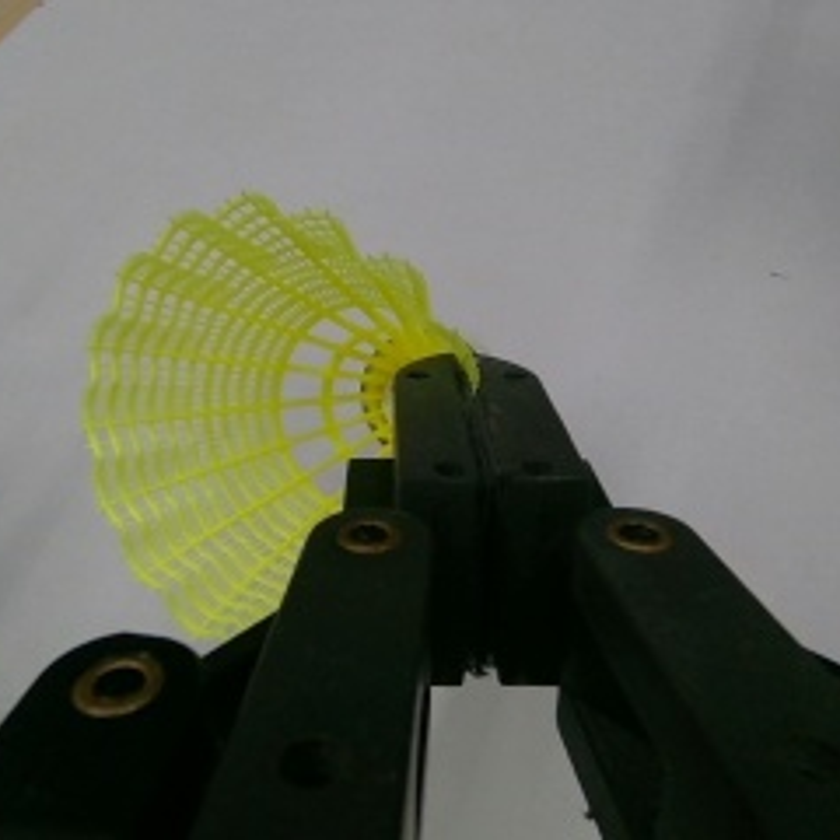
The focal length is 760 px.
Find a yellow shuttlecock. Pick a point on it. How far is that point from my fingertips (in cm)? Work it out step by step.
Where the fingertips would meet: at (477, 433), depth ≈ 11.2 cm
Yellow shuttlecock: at (264, 327), depth ≈ 15.3 cm
Ahead = object depth - fingertip depth = 15.3 - 11.2 = 4.1 cm
Right of the fingertips ≈ -3.9 cm
Down from the fingertips ≈ -2.1 cm
Total distance = √(ahead² + right² + down²) = √(4.1² + (-3.9)² + (-2.1)²) = 6.0 cm
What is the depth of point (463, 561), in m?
0.083
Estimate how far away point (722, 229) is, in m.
0.253
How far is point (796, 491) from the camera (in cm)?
20.1
